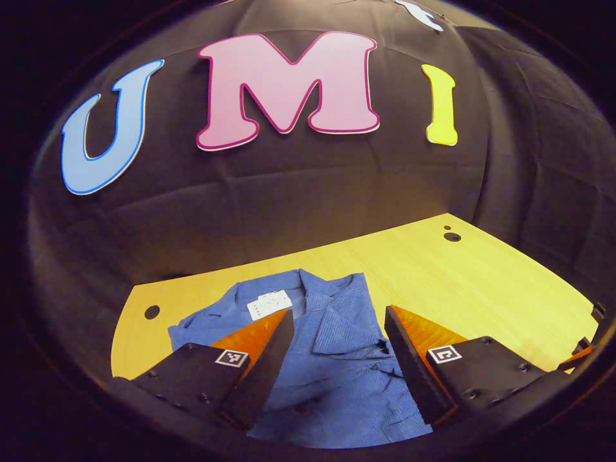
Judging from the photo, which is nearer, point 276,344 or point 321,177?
point 276,344

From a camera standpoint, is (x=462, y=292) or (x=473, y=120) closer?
(x=462, y=292)

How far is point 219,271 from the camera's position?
0.48m

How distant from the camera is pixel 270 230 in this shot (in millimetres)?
463

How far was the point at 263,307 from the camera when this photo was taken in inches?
13.52

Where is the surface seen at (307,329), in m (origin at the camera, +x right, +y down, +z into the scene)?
(-0.005, 0.162, 0.268)

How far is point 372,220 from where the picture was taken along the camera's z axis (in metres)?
0.52

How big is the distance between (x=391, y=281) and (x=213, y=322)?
0.35 metres

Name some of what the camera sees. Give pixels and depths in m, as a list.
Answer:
- shirt (334, 359): 0.224 m

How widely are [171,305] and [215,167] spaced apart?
14.20 inches

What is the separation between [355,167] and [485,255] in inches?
16.72

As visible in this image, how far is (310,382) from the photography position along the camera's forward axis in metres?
0.20

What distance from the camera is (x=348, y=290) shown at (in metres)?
0.34

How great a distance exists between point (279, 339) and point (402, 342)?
74 mm

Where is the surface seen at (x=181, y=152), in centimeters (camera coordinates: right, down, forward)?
(-24.0, -16.3, 30.2)

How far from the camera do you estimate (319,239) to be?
1.691ft

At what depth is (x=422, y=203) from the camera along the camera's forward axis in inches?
20.63

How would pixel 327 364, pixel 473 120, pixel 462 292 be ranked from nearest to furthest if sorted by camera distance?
pixel 327 364 < pixel 462 292 < pixel 473 120
